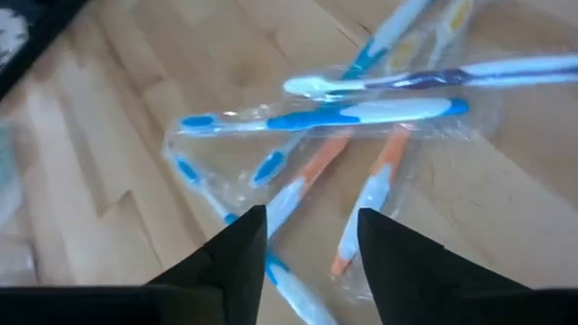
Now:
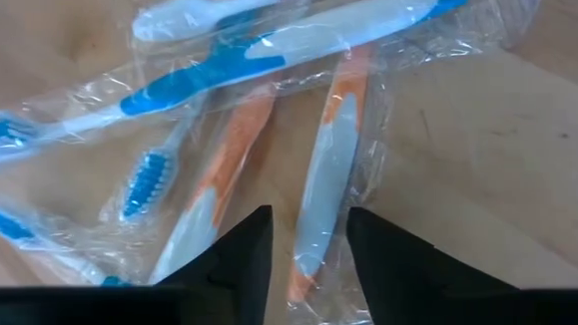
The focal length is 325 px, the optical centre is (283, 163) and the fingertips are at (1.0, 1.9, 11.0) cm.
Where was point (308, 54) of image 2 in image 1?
[373, 119]
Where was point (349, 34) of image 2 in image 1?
[397, 113]
